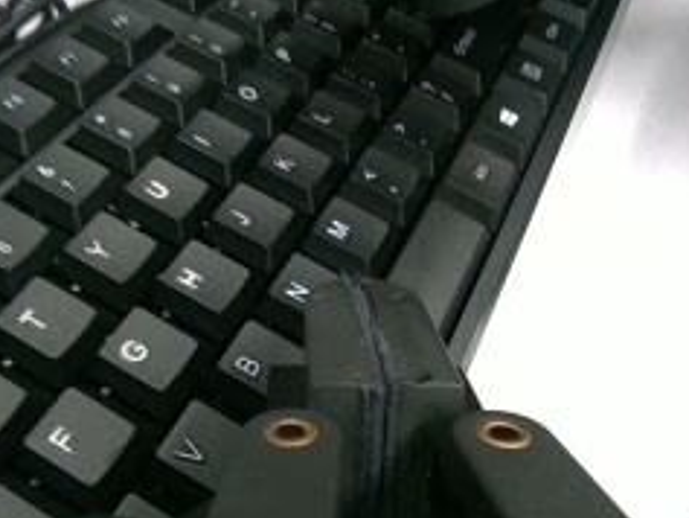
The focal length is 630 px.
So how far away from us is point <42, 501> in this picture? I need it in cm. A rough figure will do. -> The depth is 10 cm.
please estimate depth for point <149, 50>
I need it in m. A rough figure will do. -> Maybe 0.16 m.
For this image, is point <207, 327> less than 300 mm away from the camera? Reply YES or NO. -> YES
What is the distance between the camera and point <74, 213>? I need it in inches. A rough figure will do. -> I'd estimate 5 in.
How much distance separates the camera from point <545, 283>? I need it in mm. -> It's 169 mm away.
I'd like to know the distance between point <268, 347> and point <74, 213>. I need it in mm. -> It comes to 49 mm.
